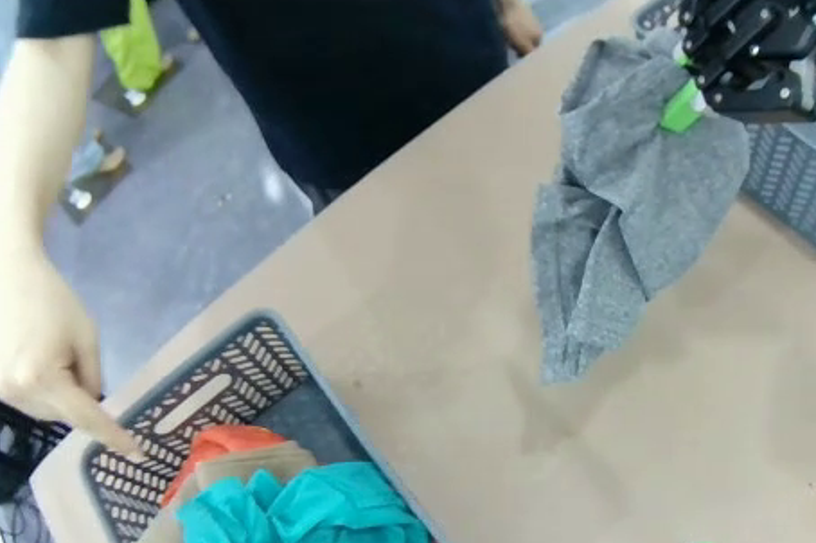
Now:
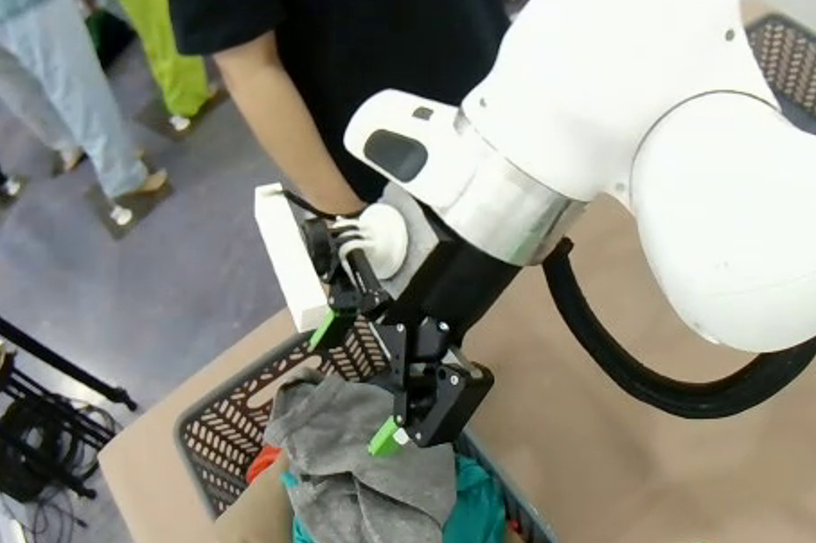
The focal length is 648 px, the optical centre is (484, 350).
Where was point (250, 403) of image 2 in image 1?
[160, 429]
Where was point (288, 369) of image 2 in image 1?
[195, 392]
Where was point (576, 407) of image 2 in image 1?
[522, 415]
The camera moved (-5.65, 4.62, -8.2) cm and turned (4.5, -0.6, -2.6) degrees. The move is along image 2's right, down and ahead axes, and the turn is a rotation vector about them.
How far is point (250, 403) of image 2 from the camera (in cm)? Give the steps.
In image 1: (160, 429)
Lens distortion: too large to triangulate
Depth by eye ≈ 59.3 cm
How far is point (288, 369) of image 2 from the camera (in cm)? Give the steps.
In image 1: (195, 392)
Lens distortion: too large to triangulate
Depth by eye ≈ 59.2 cm
